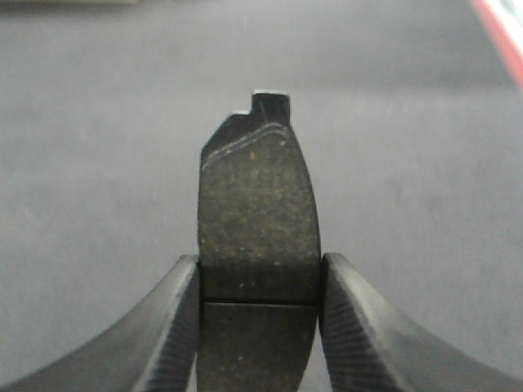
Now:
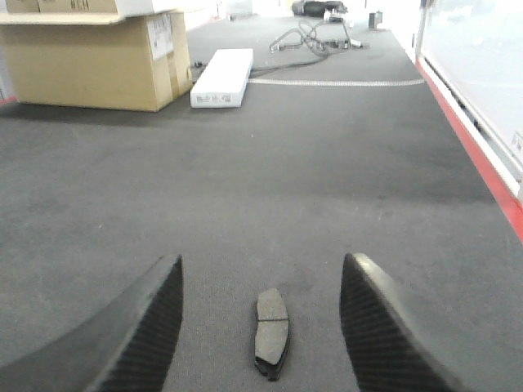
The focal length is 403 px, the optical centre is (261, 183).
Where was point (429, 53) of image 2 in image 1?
out of view
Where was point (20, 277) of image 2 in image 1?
[4, 193]
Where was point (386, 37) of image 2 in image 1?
out of view
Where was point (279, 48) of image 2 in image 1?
out of view
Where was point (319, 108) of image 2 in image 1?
out of view
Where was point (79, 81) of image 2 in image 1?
out of view
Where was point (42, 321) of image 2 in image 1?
[31, 238]
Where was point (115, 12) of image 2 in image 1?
out of view
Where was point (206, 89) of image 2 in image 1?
out of view
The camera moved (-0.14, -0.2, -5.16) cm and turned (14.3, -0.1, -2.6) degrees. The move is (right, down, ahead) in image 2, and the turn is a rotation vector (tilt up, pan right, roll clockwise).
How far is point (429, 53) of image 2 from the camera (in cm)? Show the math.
Match in image 1: out of view, so can't triangulate
Estimated depth ~ 165.8 cm
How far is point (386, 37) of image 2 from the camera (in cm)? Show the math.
Match in image 1: out of view, so can't triangulate
Estimated depth ~ 207.1 cm
